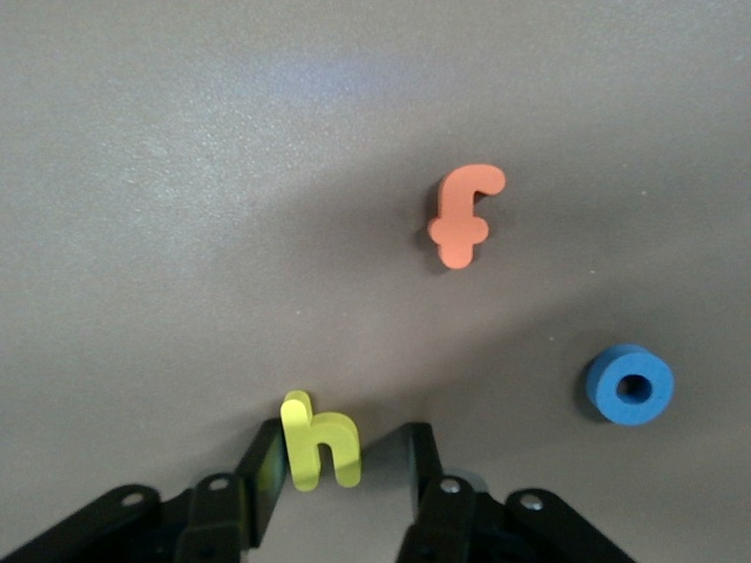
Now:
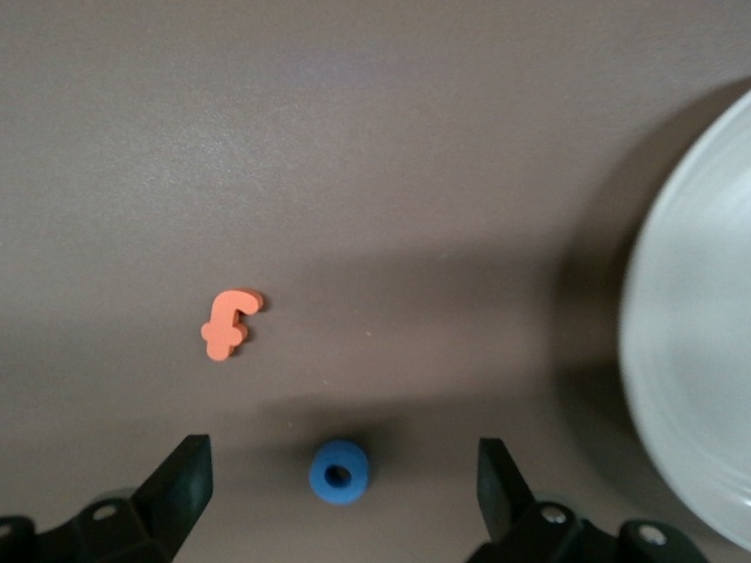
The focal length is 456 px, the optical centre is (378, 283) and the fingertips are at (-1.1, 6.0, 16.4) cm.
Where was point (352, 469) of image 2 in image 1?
[651, 375]
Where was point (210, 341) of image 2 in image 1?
[445, 243]
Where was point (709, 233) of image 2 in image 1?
out of view
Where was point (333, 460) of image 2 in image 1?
[626, 368]
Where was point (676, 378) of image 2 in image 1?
out of view
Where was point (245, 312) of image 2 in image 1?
[488, 193]
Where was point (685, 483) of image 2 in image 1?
out of view
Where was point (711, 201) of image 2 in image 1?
out of view
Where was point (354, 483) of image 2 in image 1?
[657, 392]
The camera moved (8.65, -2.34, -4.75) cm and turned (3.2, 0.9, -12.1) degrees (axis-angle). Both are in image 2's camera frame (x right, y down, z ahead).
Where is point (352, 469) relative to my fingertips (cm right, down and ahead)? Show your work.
Match in image 1: (651, 375)
Lens distortion: small
With the camera's turn undone = (651, 375) rotated by (-3.2, -0.9, 12.1) degrees = (618, 456)
Shift in x = 618 - 352 = 266 px
Pixels from centre = 618 - 378 = 240 px
Depth = (focal length × move right - pixels from centre × move ahead) / shift = (456 × 8.65 - 240 × (-4.75)) / 266 = (3944.4 - (-1140)) / 266 = 5084.4 / 266 = 19.1 cm
Right of the camera = (x - centre x) × depth / focal length = (352 - 378) × 19.1 / 456 = -1.1 cm
Down from the camera = (y - centre y) × depth / focal length = (469 - 283) × 19.1 / 456 = 7.8 cm
From the fingertips = (right, down, depth) - fingertips = (-1.1, 7.8, 19.1) - (-1.1, 6.0, 16.4) = (0.0, 1.8, 2.7) cm
Is that point where the fingertips would close? no
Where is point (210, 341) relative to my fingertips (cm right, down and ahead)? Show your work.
Match in image 1: (445, 243)
Lens distortion: small
With the camera's turn undone = (445, 243) rotated by (-3.2, -0.9, 12.1) degrees = (442, 283)
Shift in x = 442 - 210 = 232 px
Pixels from centre = 442 - 378 = 64 px
Depth = (focal length × move right - pixels from centre × move ahead) / shift = (456 × 8.65 - 64 × (-4.75)) / 232 = (3944.4 - (-304)) / 232 = 4248.4 / 232 = 18.3 cm
Right of the camera = (x - centre x) × depth / focal length = (210 - 378) × 18.3 / 456 = -6.7 cm
Down from the camera = (y - centre y) × depth / focal length = (341 - 283) × 18.3 / 456 = 2.3 cm
From the fingertips = (right, down, depth) - fingertips = (-6.7, 2.3, 18.3) - (-1.1, 6.0, 16.4) = (-5.6, -3.7, 1.9) cm
Is that point where the fingertips would close? no
